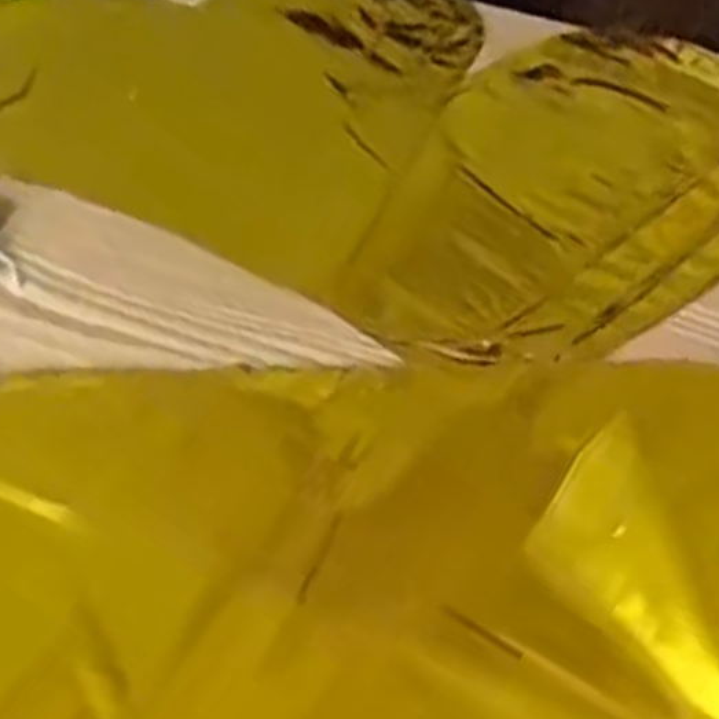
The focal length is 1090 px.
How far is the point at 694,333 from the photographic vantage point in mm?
425

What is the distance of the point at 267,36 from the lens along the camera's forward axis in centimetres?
56.2

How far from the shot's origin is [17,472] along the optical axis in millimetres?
412

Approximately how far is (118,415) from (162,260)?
80 millimetres

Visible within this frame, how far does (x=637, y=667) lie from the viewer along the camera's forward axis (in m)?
0.33

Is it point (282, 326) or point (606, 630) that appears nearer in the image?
point (606, 630)

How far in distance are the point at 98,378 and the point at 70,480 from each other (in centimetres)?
4.8

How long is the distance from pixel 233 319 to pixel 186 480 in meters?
0.08

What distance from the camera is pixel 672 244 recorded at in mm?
457

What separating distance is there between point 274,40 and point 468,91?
0.10 meters

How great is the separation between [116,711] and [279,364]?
0.15 metres

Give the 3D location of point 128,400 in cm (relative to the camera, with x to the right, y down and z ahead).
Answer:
(-8.8, 1.7, 42.9)

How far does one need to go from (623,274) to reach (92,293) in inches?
8.66

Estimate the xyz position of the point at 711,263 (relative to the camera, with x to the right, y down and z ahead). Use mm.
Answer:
(146, -40, 451)

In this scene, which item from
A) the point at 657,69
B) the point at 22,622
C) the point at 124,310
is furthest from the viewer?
the point at 657,69

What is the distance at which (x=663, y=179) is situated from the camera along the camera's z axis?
475 mm

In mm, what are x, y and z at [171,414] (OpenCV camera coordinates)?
(-72, 22, 423)

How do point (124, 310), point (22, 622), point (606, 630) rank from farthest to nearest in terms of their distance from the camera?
1. point (124, 310)
2. point (22, 622)
3. point (606, 630)

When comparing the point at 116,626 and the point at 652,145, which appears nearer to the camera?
the point at 116,626

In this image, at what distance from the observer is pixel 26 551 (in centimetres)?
39.3

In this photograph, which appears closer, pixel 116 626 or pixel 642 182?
pixel 116 626

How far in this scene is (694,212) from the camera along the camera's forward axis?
0.46 m

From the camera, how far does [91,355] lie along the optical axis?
44.7 cm
